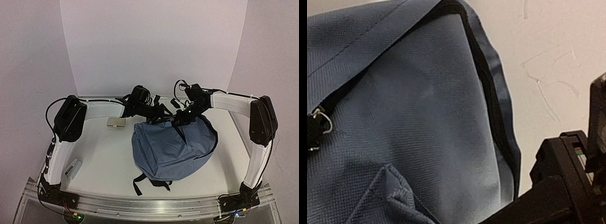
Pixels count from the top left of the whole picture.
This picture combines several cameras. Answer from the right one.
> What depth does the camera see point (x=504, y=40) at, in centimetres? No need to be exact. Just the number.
54
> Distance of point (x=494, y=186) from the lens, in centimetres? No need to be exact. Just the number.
21
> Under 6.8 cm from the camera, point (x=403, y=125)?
No.
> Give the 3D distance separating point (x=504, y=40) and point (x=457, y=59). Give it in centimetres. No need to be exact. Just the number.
37
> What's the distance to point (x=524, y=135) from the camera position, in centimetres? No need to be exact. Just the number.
59
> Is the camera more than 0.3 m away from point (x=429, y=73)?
No.
